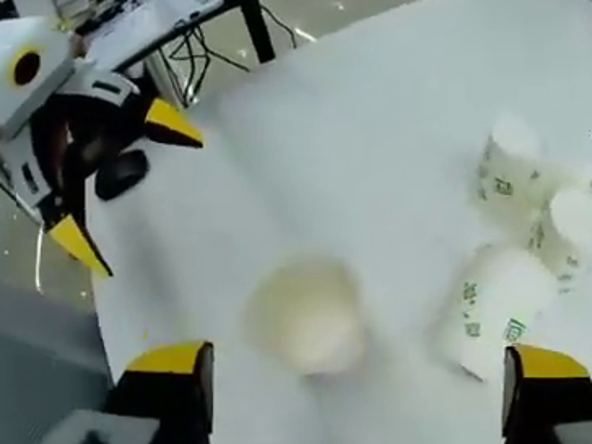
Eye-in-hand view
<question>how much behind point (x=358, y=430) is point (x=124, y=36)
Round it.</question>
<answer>Along the optical axis, point (x=124, y=36) is offset behind point (x=358, y=430) by 25 cm.</answer>
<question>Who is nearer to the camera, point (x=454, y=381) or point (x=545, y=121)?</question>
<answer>Of point (x=545, y=121) and point (x=454, y=381), the one nearer the lens is point (x=454, y=381).</answer>
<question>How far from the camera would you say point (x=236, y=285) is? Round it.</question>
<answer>Seen from the camera, point (x=236, y=285) lies at a depth of 32 cm.</answer>
